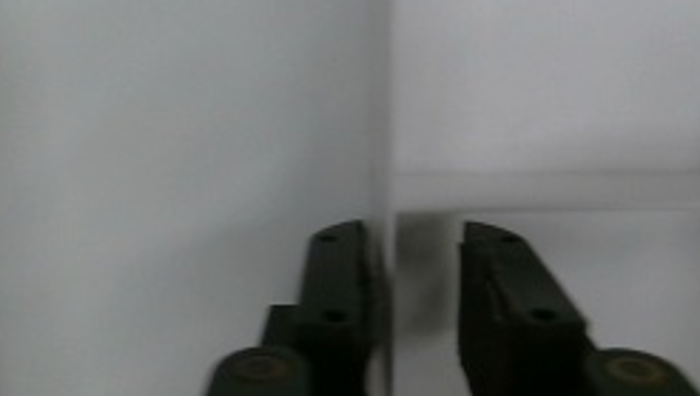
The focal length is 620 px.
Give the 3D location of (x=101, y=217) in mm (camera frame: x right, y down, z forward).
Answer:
(-44, 4, 110)

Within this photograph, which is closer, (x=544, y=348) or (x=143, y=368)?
(x=544, y=348)

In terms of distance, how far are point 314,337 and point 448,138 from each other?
0.05 metres

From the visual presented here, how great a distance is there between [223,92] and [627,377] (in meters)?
0.07

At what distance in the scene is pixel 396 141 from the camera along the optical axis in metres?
0.11

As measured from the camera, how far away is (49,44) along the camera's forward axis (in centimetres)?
10.4

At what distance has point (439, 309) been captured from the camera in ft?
0.38

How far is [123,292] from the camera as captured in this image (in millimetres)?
113

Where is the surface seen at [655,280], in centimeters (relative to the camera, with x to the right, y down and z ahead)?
(5.7, 1.5, 11.3)

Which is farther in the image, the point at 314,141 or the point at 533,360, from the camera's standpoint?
the point at 314,141

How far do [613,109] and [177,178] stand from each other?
7.6 centimetres

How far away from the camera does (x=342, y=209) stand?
0.11 m

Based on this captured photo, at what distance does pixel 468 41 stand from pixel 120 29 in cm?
5.7

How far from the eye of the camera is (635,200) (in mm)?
97

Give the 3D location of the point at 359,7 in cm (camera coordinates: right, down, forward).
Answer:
(0.2, -3.1, 10.3)

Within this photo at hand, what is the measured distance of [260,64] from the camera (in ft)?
0.34

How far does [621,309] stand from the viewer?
0.11m

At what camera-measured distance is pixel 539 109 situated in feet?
0.35

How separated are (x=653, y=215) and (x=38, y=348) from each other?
0.12 metres

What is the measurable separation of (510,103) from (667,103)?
0.03m

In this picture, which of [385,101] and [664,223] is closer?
[385,101]
